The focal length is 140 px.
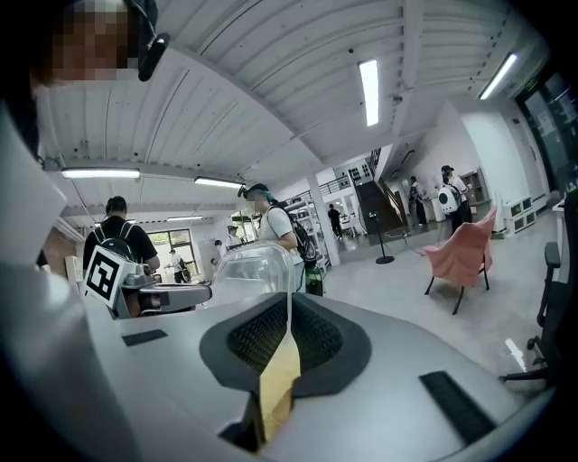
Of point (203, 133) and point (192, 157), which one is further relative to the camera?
point (192, 157)

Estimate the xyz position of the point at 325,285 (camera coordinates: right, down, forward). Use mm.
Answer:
(688, 1141, 2493)

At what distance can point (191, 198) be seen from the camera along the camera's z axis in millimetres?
3641

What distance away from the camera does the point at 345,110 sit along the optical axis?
1.812 m

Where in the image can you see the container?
(253,266)

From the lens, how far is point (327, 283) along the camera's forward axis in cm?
253.3

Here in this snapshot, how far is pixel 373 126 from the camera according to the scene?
233.4cm

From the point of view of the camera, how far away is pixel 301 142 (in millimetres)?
2277

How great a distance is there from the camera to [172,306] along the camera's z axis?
13.3cm

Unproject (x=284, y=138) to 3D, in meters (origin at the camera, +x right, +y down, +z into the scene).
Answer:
(-0.100, -1.709, 2.367)

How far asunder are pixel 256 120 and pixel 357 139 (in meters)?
2.447

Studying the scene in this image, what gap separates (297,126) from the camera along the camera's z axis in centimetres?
210.5

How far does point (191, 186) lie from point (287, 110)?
285.8cm

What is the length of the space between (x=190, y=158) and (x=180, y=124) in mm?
827

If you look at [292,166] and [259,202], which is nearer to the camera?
[259,202]

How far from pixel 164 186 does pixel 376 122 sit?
440.8 centimetres

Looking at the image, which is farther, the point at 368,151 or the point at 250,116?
the point at 368,151

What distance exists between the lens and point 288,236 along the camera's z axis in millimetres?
960
